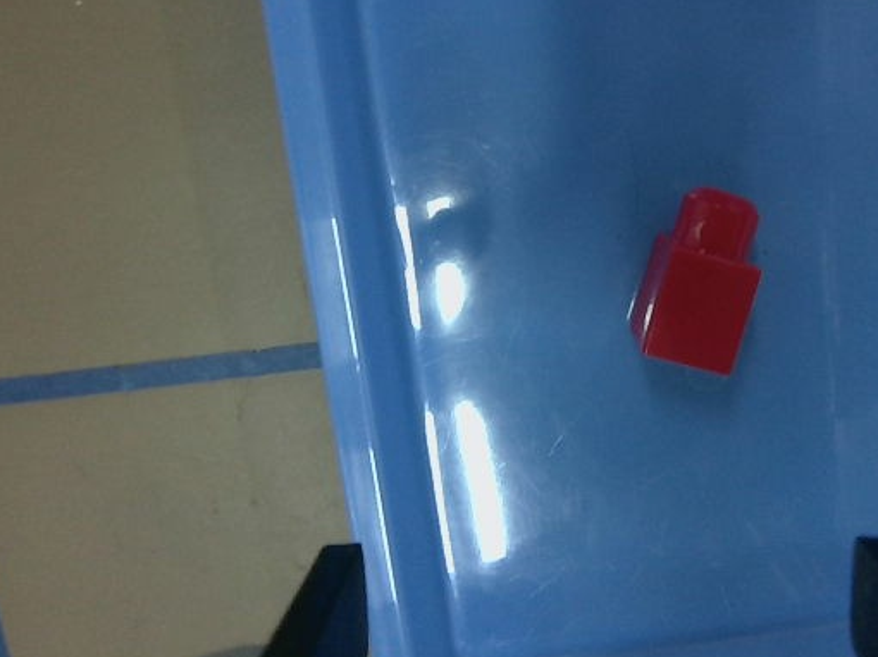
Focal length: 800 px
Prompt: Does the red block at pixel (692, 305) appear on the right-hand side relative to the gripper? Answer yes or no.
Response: Yes.

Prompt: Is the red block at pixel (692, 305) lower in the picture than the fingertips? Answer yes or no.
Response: No.

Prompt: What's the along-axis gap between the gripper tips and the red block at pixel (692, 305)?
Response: About 4in.

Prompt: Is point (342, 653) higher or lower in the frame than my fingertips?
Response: Lower.

